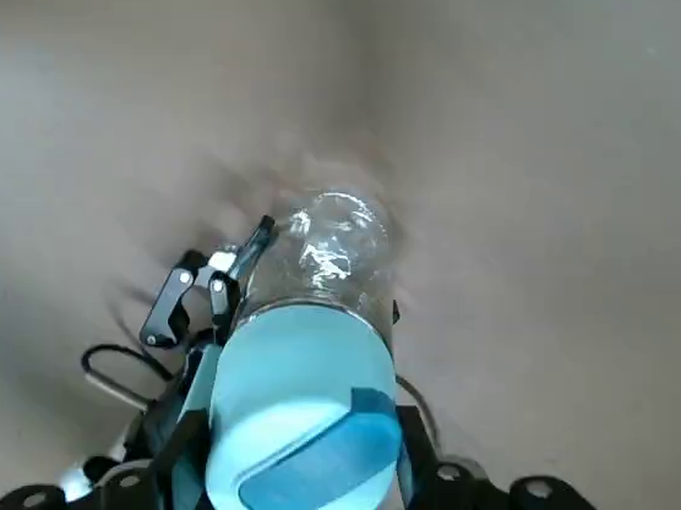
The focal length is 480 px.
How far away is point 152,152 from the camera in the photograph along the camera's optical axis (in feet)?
1.030

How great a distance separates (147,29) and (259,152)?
3.88 inches

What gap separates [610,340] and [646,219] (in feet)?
0.295

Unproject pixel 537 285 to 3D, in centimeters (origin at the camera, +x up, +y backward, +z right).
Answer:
(-2.1, -32.7, 13.4)

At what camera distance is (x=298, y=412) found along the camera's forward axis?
13.1 centimetres

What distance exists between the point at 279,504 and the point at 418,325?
0.221m

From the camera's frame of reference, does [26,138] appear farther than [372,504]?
Yes

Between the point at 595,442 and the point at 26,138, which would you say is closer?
the point at 26,138

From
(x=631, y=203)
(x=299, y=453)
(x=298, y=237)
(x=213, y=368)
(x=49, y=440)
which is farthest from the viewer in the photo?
(x=49, y=440)

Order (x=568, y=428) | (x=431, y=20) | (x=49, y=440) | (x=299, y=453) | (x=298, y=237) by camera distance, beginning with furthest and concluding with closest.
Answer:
1. (x=49, y=440)
2. (x=568, y=428)
3. (x=431, y=20)
4. (x=298, y=237)
5. (x=299, y=453)

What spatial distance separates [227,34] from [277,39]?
31 mm

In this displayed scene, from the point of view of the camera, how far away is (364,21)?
0.906 feet

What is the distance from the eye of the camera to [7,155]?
32.3 centimetres

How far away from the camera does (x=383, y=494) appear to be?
140 millimetres

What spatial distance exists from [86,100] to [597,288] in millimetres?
362

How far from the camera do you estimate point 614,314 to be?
1.084 feet

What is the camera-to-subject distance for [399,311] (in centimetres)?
34.2

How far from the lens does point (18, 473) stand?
436 millimetres

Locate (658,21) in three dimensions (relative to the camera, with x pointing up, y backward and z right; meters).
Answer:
(0.129, -0.265, 0.175)

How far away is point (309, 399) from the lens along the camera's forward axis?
0.132 metres

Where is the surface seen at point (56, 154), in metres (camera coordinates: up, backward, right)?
(0.069, -0.320, -0.195)

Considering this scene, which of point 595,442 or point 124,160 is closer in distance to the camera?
point 124,160

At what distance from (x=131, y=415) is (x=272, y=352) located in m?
0.313
